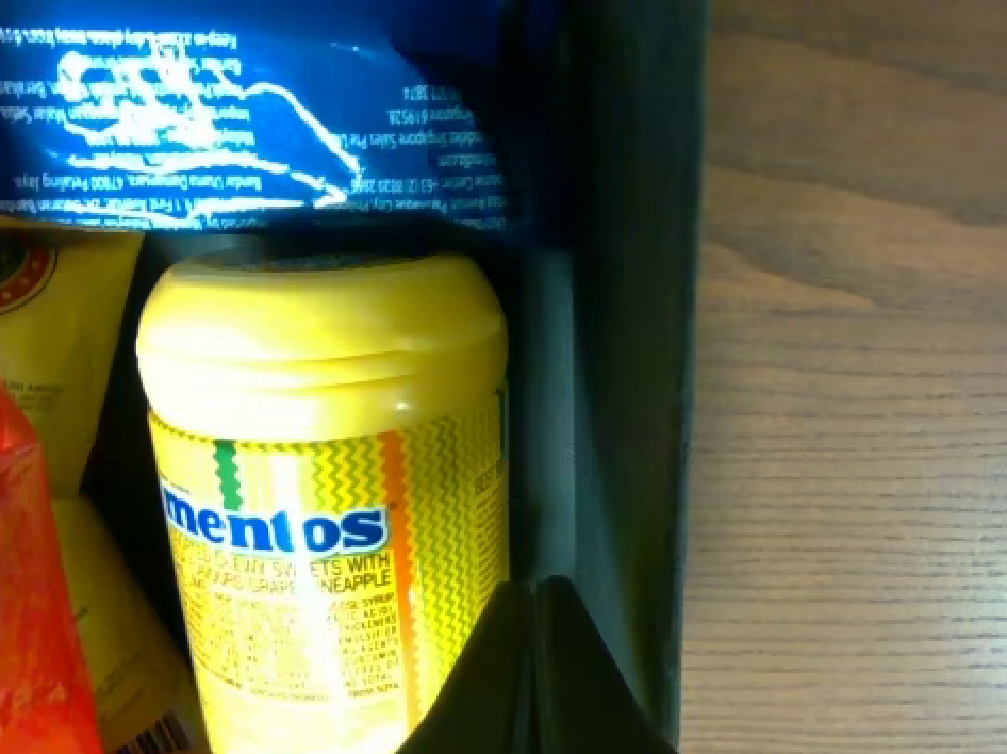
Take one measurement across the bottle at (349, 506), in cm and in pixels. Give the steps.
Real size ≈ 5.0 cm
Edge pixels: (164, 509), (504, 505)
Apparent size = √((504 - 164)² + (509 - 505)²) = 340 px
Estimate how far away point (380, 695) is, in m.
0.103
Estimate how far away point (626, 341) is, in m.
0.136
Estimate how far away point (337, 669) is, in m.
0.100
